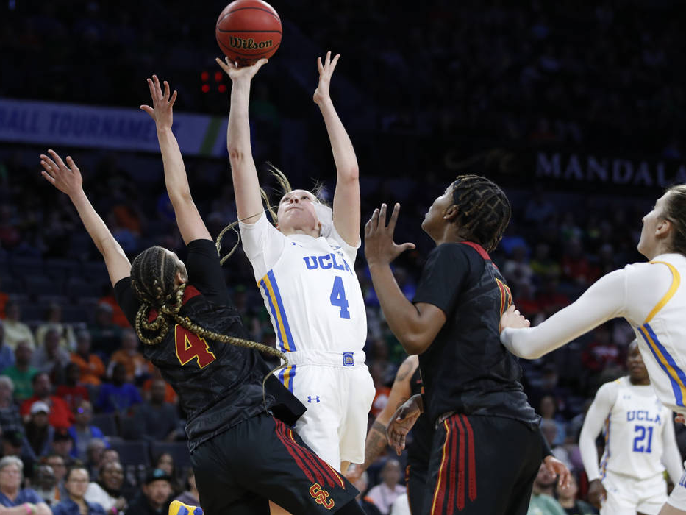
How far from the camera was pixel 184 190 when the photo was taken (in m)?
9.17

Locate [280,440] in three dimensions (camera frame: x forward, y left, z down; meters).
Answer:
(8.22, 0.26, 0.77)

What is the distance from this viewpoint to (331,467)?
8.45 m

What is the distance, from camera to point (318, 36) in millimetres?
37720

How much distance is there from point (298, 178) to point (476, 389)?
25.2m

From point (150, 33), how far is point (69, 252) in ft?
23.8

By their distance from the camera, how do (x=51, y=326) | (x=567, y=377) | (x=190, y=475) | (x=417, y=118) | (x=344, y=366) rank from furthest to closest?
1. (x=417, y=118)
2. (x=567, y=377)
3. (x=51, y=326)
4. (x=190, y=475)
5. (x=344, y=366)

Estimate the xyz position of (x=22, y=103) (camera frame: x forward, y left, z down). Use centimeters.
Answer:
(2956, 484, -232)

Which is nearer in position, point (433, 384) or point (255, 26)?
point (433, 384)

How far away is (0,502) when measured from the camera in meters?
16.4

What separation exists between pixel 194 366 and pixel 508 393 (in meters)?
1.47

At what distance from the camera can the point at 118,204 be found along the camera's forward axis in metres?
28.9

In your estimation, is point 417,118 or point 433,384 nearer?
point 433,384

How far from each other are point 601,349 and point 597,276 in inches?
203

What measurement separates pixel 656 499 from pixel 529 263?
18.2m

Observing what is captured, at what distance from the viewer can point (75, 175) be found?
33.0 ft

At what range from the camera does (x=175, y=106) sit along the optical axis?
3260cm

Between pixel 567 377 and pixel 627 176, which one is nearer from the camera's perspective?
pixel 567 377

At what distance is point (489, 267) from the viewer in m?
7.82

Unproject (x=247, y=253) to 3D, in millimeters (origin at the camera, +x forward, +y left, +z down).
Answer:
(9837, 480, -20)

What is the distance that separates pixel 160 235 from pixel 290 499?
21.3 meters

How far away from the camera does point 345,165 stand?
10203 millimetres

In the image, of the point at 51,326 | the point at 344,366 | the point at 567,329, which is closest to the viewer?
the point at 567,329
